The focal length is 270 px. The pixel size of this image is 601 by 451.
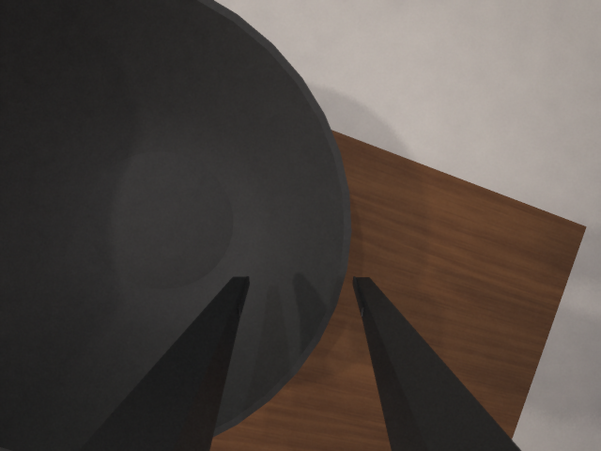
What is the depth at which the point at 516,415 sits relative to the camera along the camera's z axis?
191 millimetres

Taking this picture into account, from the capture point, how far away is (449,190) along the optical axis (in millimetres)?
171

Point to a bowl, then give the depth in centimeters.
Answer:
(154, 207), 14.4 centimeters

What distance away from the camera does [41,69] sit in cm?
10.9

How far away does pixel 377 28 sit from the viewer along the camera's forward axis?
0.16 metres

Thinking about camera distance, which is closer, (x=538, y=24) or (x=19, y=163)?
(x=19, y=163)

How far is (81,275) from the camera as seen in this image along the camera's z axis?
139mm

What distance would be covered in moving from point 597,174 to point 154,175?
0.964 ft

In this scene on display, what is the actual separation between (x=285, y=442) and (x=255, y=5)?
0.26 metres

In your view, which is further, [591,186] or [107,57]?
[591,186]

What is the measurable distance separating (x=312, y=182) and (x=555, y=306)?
0.20m

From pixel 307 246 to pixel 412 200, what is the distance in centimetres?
8.4

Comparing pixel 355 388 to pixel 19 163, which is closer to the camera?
pixel 19 163

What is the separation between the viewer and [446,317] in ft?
0.58

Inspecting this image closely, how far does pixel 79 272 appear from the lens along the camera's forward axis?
13.9 cm

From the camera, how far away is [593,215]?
0.19 m

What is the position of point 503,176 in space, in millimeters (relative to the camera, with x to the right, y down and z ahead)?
(137, -33, 179)

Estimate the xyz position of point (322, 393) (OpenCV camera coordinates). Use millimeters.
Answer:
(14, 107, 169)
